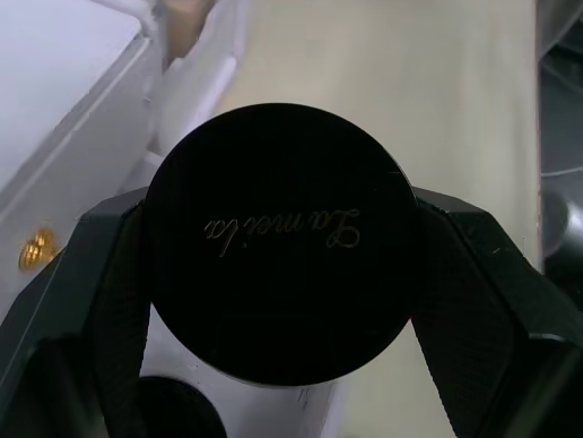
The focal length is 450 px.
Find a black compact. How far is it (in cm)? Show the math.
Pixel: (283, 240)
Endpoints: (254, 105), (310, 383)
Size in the image = √((310 - 254)² + (383 - 105)²) = 284 px
Actual size ≈ 5.0 cm
Depth = focal length × actual size / size in the image = 450 × 5.0 / 284 = 7.9 cm
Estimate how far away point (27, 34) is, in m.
0.14
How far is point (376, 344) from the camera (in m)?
0.08
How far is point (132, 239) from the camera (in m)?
0.08
